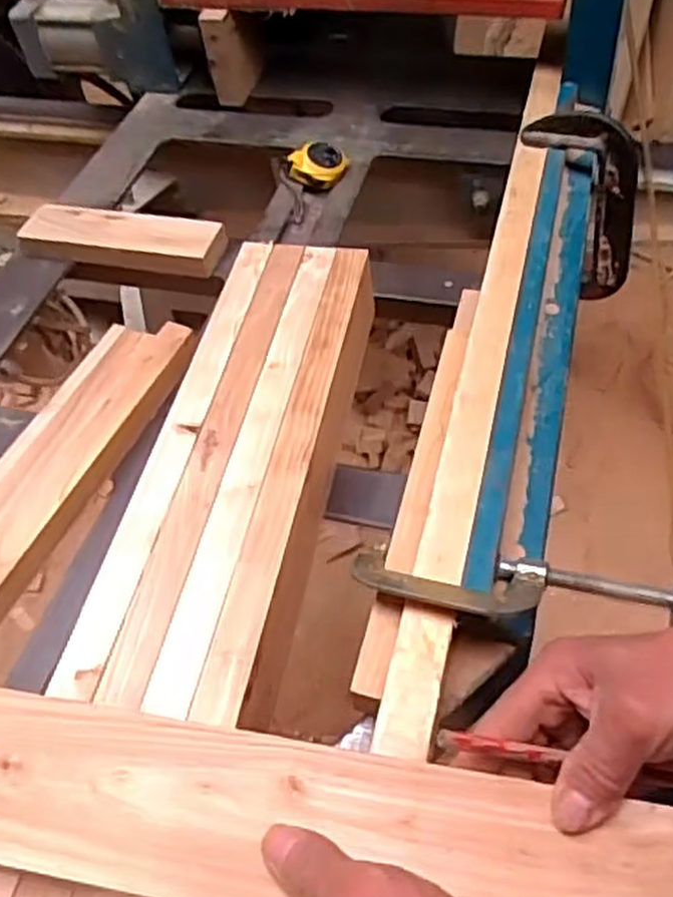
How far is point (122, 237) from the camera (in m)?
0.813
